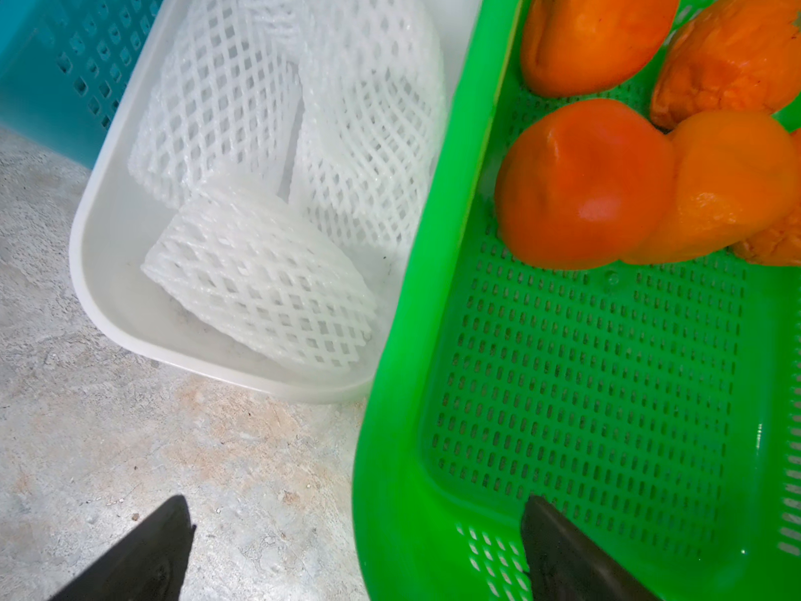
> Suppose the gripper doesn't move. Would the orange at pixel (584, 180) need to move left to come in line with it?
yes
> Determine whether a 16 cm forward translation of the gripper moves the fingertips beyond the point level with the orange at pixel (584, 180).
yes
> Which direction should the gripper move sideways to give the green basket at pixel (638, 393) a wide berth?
left
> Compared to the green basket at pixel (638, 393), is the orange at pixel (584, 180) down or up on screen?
up
